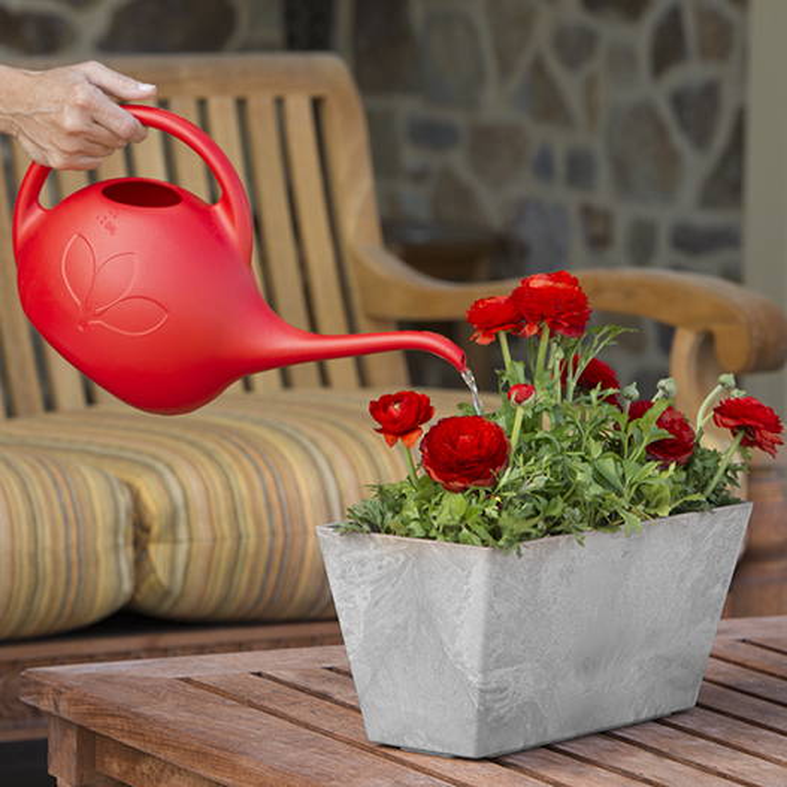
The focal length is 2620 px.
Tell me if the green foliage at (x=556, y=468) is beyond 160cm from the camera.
Yes
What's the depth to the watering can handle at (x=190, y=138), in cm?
Around 234.1cm
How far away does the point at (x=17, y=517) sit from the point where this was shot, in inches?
Around 113.2in
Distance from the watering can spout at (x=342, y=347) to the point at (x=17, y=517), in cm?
Around 70.1cm
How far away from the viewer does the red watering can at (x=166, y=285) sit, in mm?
Around 2302mm
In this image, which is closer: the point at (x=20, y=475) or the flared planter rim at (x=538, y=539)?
The flared planter rim at (x=538, y=539)
